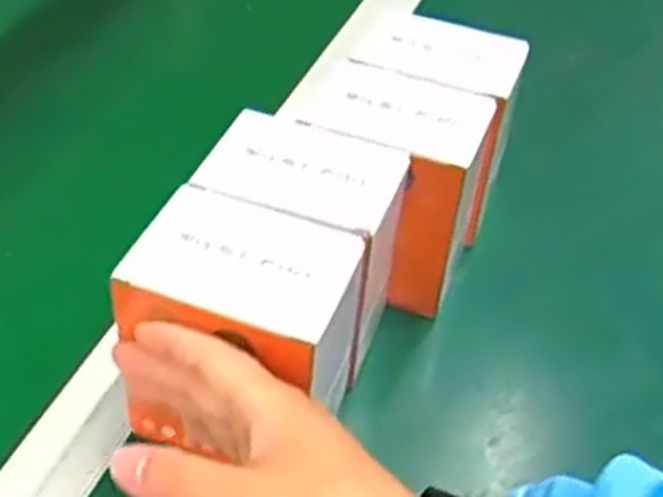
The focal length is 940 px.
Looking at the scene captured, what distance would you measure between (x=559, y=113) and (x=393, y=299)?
251 millimetres

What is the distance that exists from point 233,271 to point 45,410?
0.131 metres

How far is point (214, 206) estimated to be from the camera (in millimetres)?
399

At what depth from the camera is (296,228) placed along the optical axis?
39.4cm

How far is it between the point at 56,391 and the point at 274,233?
0.138m

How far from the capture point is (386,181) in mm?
421

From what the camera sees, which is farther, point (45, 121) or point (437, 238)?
point (45, 121)

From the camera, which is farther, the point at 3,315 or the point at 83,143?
the point at 83,143

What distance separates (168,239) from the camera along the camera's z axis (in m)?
0.378

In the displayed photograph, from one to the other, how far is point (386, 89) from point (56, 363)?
214mm

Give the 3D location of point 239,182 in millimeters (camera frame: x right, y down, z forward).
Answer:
(-41, -29, 414)

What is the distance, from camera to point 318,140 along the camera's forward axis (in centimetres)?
44.3

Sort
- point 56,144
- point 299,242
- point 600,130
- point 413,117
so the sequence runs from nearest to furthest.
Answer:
1. point 299,242
2. point 413,117
3. point 56,144
4. point 600,130

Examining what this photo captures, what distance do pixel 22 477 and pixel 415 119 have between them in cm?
24.6

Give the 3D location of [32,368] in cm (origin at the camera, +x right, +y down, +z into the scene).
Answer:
(-14.7, 5.9, 45.8)

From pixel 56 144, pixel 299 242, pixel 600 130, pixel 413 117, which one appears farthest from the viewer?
pixel 600 130

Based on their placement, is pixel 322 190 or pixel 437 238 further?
pixel 437 238

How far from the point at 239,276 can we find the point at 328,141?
10.2cm

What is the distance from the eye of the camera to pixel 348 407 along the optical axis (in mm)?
466

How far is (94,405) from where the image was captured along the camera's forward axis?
16.99 inches

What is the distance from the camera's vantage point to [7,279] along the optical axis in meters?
0.501

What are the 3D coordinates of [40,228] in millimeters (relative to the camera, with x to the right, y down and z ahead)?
(-166, -11, 531)

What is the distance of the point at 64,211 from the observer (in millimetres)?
543
